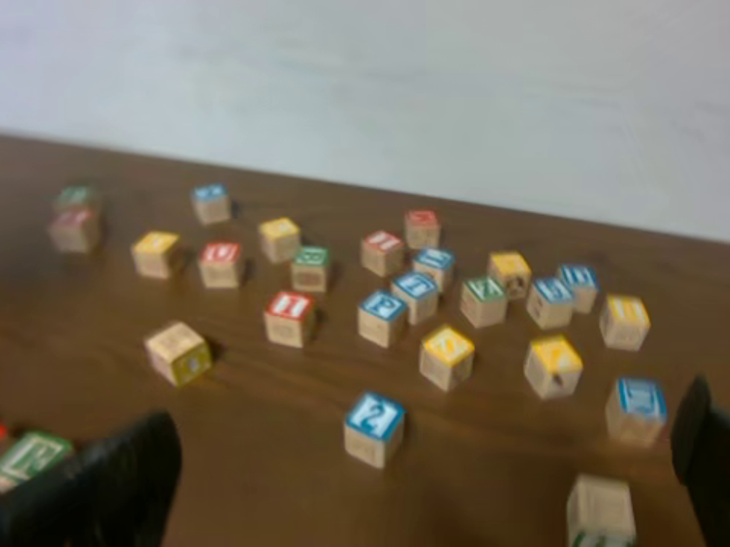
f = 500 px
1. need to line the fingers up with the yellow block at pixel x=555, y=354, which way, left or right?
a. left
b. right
b.
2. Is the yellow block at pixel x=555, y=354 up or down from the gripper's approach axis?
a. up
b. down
b.
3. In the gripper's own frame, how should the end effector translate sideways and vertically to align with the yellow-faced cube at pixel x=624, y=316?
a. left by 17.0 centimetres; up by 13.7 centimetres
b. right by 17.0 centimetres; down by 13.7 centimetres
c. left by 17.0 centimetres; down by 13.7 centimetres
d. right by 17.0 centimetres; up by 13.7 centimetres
b.
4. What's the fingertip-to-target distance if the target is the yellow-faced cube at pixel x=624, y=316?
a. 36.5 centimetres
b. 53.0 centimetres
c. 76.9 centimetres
a.
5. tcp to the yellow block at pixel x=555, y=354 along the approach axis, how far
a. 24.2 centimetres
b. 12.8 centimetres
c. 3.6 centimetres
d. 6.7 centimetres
a.
